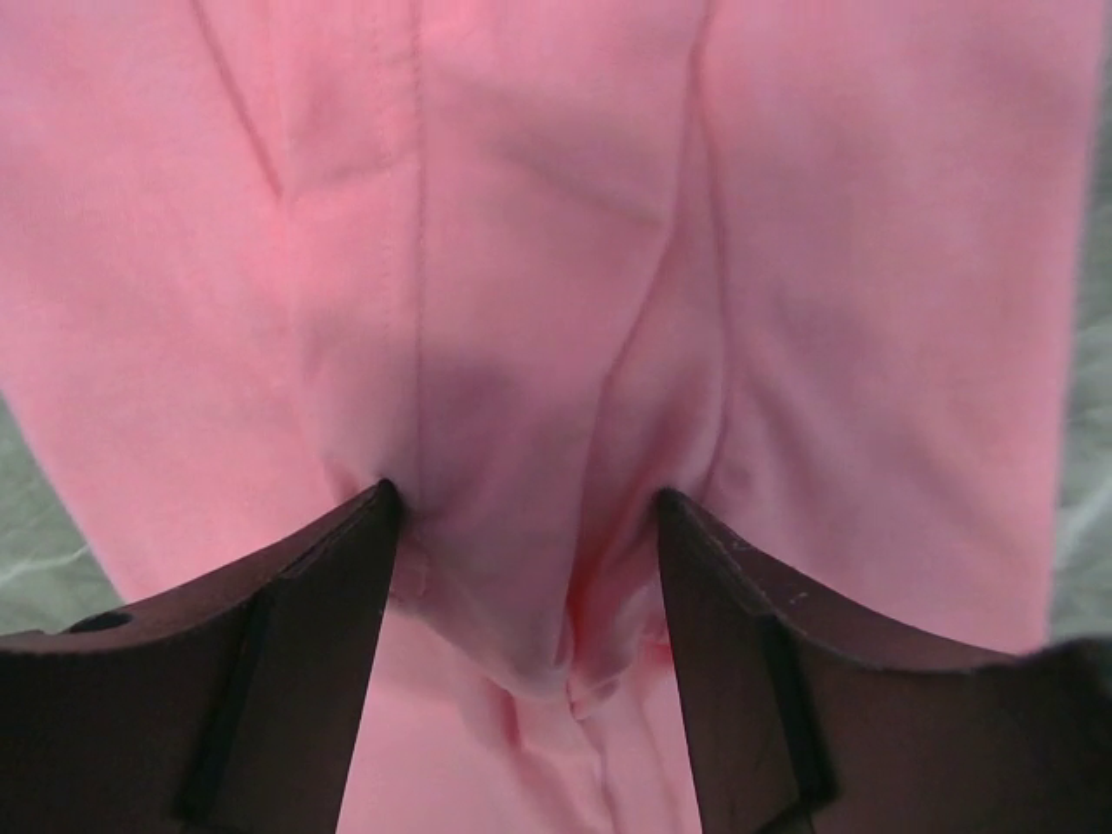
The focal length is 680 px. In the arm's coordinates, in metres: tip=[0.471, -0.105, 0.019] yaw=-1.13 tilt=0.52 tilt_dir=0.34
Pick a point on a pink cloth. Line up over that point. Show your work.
Pink cloth: at (539, 261)
Where the gripper would land: (526, 502)
Gap right in the image ≈ 0.003 m
Gap up in the image ≈ 0.052 m
Image right, in the arm's axes = (cos(yaw), sin(yaw)) = (cos(-1.13), sin(-1.13)) = (0.427, -0.904)
Image up, in the arm's axes = (-sin(yaw), cos(yaw)) = (0.904, 0.427)
Move = gap right × image right + gap up × image up = 0.003 × (0.427, -0.904) + 0.052 × (0.904, 0.427) = (0.048, 0.019) m
Target = tip + move = (0.471, -0.105) + (0.048, 0.019) = (0.519, -0.086) m
Distance to move = √(0.048² + 0.019²) = 0.052 m
Already lined up (within 0.02 m)? 0.052 ≥ 0.02, so no
